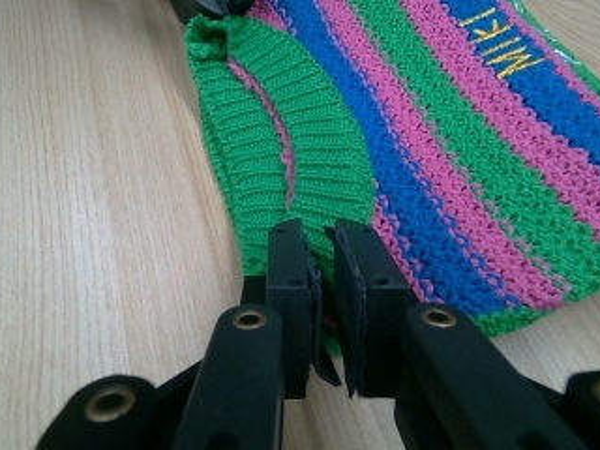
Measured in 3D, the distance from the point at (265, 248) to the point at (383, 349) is 3.9 cm.
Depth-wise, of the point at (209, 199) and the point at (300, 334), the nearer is the point at (300, 334).
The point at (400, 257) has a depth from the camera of 9.6 cm.
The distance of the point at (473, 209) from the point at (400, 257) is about 2.2 cm.
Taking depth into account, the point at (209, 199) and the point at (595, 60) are 17.7 cm apart.
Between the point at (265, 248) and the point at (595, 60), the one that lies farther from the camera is the point at (595, 60).
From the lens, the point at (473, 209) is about 9.9 cm away.
